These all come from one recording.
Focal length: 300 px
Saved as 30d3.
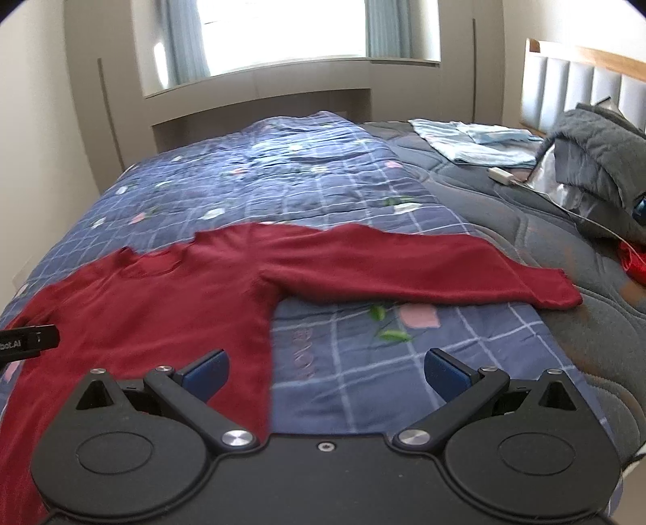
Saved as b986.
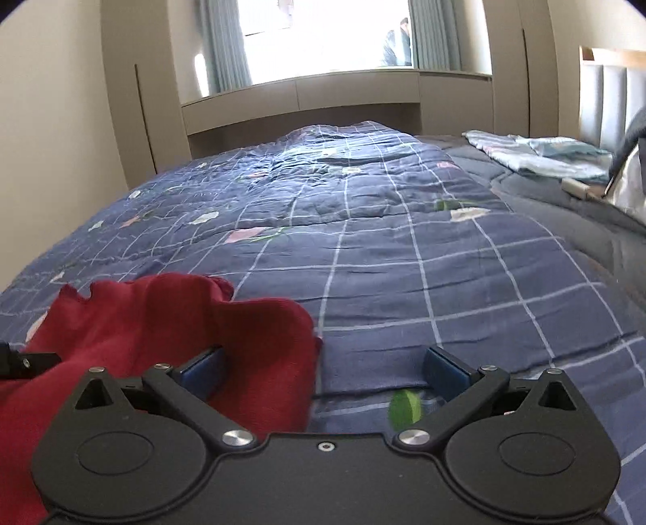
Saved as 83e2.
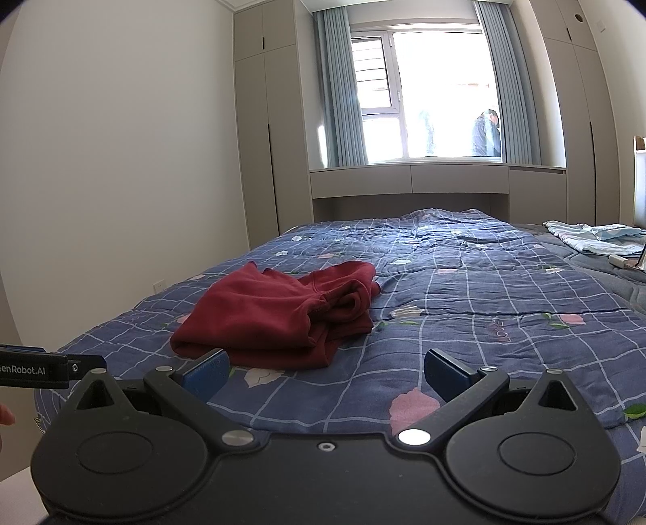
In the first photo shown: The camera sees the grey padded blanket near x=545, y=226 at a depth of 19.1 in.
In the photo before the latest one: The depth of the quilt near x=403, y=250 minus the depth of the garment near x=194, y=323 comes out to 4.1 in.
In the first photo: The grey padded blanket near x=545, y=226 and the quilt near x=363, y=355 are 19.3 in apart.
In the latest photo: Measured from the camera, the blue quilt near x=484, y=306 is 15.8 in away.
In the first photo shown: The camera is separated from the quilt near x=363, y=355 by 10.6 in.
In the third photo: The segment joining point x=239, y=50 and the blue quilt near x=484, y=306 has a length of 99.4 in.
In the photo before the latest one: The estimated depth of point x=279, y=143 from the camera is 41.7 in.
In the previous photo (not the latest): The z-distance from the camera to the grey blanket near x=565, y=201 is 16.3 in.
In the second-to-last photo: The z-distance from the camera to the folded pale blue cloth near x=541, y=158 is 25.1 in.
